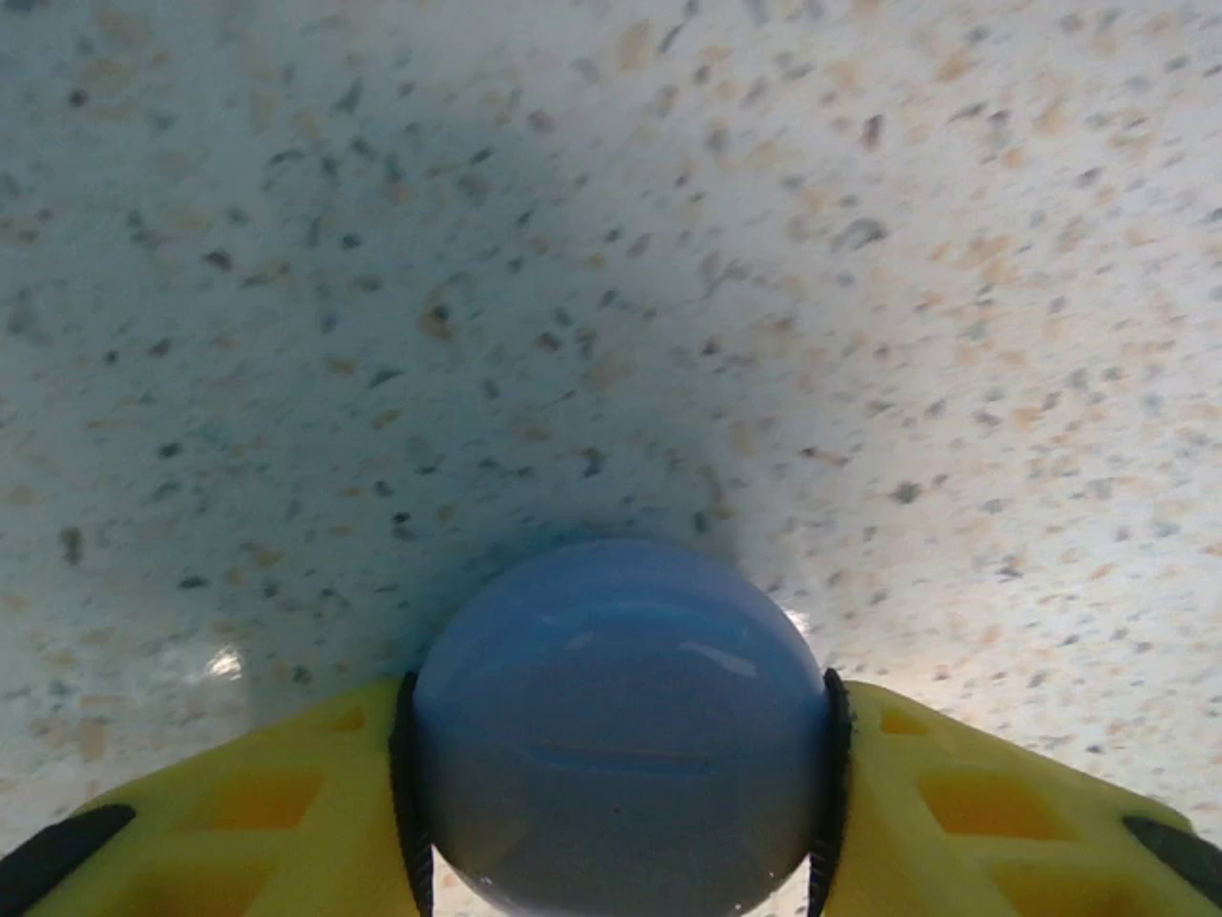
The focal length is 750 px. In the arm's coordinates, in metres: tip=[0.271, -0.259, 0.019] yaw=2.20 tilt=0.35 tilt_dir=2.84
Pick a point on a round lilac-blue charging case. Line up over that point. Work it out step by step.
Round lilac-blue charging case: at (615, 736)
Going straight down, the gripper lands at: (620, 730)
Error right in the image ≈ -0.004 m
Error up in the image ≈ 0.009 m
Image right, in the arm's axes = (cos(yaw), sin(yaw)) = (cos(2.20), sin(2.20)) = (-0.589, 0.808)
Image up, in the arm's axes = (-sin(yaw), cos(yaw)) = (-0.808, -0.589)
Move = error right × image right + error up × image up = -0.004 × (-0.589, 0.808) + 0.009 × (-0.808, -0.589) = (-0.005, -0.009) m
New position = tip + move = (0.271, -0.259) + (-0.005, -0.009) = (0.266, -0.268) m
Length of the move = √((-0.005)² + (-0.009)²) = 0.010 m
Lined up before the move (within 0.02 m)? 0.010 < 0.02, so yes
